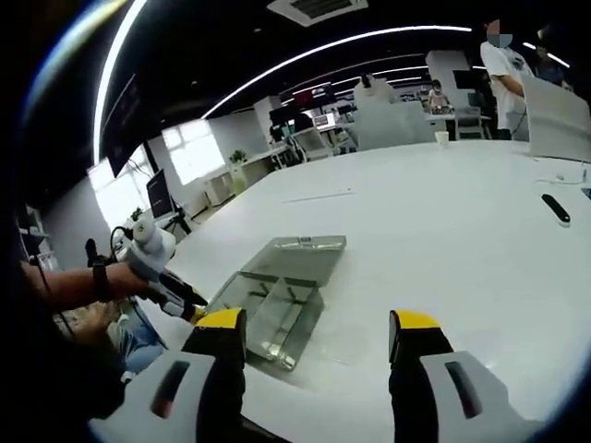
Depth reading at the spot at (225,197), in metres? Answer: 4.693 m.
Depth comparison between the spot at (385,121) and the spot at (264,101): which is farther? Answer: The spot at (264,101).
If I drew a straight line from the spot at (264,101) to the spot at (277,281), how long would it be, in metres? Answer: 6.637 m.
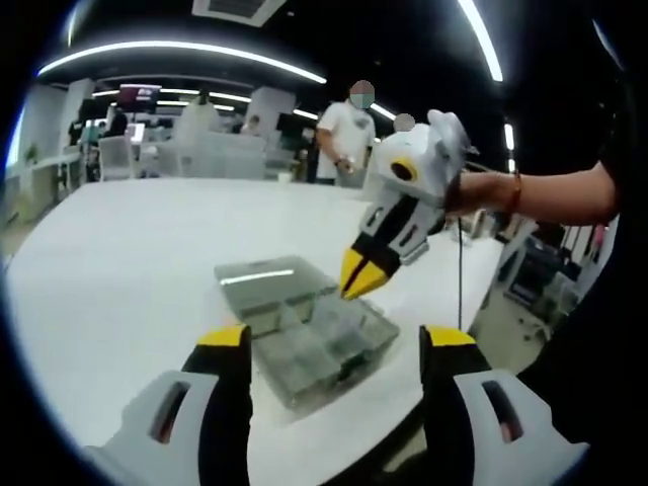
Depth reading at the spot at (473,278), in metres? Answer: 0.565 m.
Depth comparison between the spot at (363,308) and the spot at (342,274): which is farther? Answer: The spot at (363,308).
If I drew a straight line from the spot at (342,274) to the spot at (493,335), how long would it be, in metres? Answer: 2.200 m.
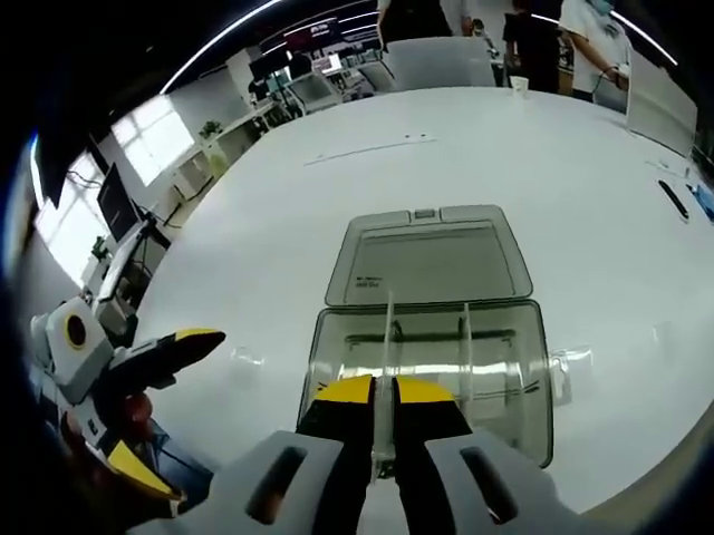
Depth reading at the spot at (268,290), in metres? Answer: 0.275 m.
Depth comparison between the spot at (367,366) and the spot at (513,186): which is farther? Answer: The spot at (513,186).
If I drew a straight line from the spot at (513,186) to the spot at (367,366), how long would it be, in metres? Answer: 0.295 m.
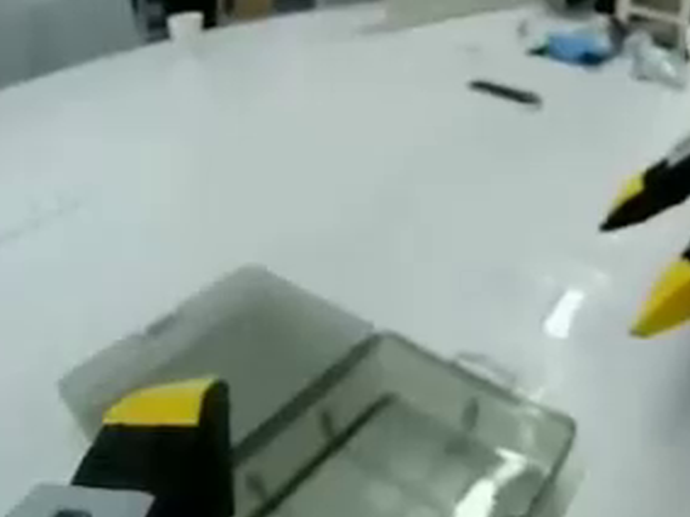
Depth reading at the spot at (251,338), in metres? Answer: 0.322 m.
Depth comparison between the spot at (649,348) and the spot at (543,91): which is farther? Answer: The spot at (543,91).
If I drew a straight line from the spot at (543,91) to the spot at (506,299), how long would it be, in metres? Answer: 0.522 m.
